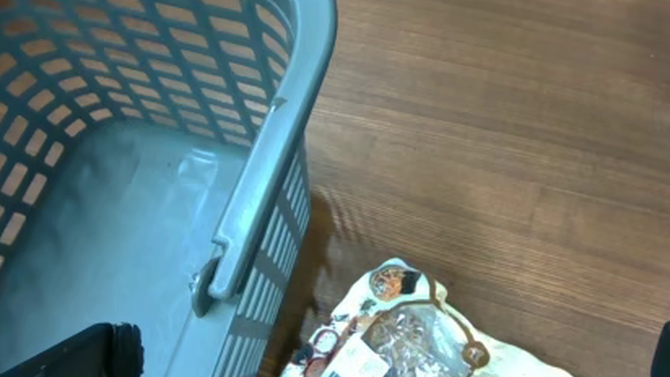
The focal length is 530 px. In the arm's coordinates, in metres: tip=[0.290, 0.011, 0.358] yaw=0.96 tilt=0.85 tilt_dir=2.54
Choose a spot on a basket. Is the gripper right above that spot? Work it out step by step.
Basket: at (103, 20)
Where the gripper would land: (390, 375)
Gap right in the picture ≈ -0.195 m
Gap up in the picture ≈ 0.216 m
Picture right, in the arm's axes = (cos(yaw), sin(yaw)) = (cos(0.96), sin(0.96)) = (0.574, 0.819)
Picture up, in the arm's axes = (-sin(yaw), cos(yaw)) = (-0.819, 0.574)
Move = gap right × picture right + gap up × picture up = -0.195 × (0.574, 0.819) + 0.216 × (-0.819, 0.574) = (-0.289, -0.036) m
Goal = tip + move = (0.290, 0.011) + (-0.289, -0.036) = (0.001, -0.025) m
Distance to move = √((-0.289)² + (-0.036)²) = 0.291 m
Lined up (within 0.02 m)? 0.291 ≥ 0.02, so no
